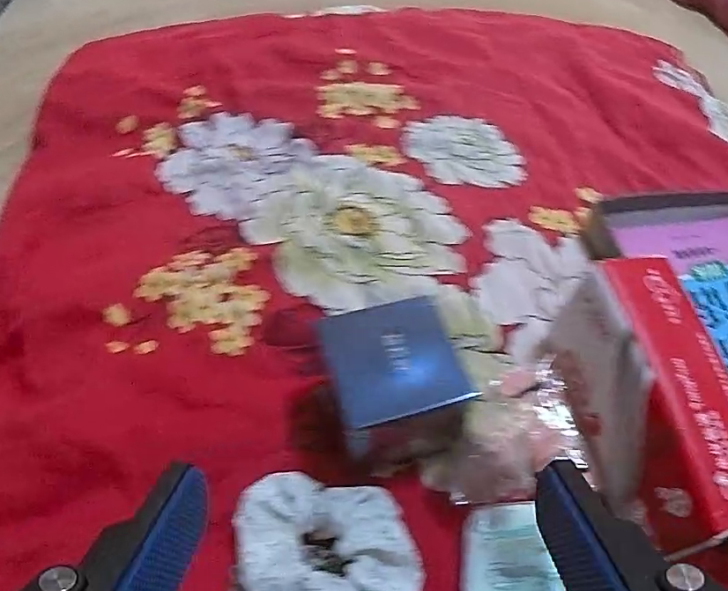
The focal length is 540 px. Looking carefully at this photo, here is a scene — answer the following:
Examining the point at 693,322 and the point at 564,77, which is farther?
the point at 564,77

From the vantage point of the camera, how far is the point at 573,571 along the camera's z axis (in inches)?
3.45

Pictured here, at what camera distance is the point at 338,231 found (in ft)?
1.390

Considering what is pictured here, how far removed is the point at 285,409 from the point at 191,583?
125mm

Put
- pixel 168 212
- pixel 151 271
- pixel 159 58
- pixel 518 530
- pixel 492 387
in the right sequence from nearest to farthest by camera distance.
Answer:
1. pixel 518 530
2. pixel 492 387
3. pixel 151 271
4. pixel 168 212
5. pixel 159 58

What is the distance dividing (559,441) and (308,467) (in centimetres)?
15.4

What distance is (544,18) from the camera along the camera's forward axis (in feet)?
2.201

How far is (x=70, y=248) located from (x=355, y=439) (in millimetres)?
286

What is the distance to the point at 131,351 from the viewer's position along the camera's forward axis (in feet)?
1.138

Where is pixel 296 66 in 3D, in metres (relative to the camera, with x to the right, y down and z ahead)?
(-0.075, -0.253, 0.557)

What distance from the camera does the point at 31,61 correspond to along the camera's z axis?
1.976 feet

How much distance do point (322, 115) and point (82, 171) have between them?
0.784 feet

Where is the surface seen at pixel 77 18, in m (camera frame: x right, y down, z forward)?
(-0.442, -0.433, 0.673)

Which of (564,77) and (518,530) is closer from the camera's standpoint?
(518,530)

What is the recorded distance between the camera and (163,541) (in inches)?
3.53

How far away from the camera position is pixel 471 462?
289mm

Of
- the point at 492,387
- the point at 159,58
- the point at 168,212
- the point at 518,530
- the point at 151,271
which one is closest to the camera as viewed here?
the point at 518,530

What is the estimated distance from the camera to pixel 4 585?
0.245 meters

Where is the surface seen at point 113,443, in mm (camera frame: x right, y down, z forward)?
(-156, 90, 302)

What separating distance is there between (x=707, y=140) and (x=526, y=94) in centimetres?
22.2

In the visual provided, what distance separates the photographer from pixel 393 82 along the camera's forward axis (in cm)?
55.1

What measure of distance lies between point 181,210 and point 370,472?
0.276 m

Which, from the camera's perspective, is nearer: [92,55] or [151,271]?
[151,271]
